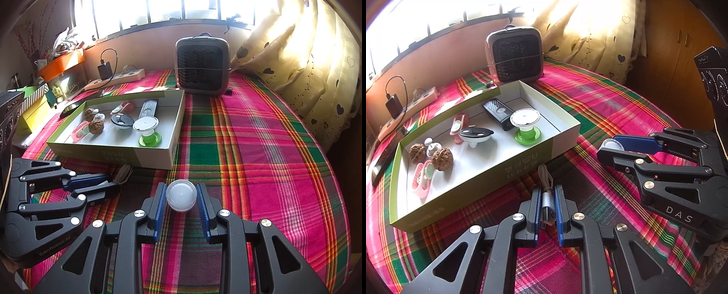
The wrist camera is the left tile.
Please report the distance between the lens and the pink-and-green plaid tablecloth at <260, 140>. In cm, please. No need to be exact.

18

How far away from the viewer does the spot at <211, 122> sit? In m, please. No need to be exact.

0.22

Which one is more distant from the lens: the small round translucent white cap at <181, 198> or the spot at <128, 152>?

spot at <128, 152>

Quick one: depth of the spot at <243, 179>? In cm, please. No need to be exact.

14

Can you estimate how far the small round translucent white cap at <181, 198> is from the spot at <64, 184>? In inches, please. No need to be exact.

5

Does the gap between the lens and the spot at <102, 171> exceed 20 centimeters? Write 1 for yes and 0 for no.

0

